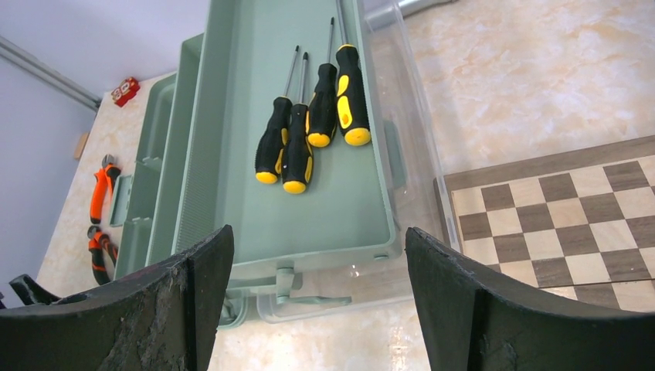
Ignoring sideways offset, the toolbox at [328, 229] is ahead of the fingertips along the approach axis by 5.9 centimetres.
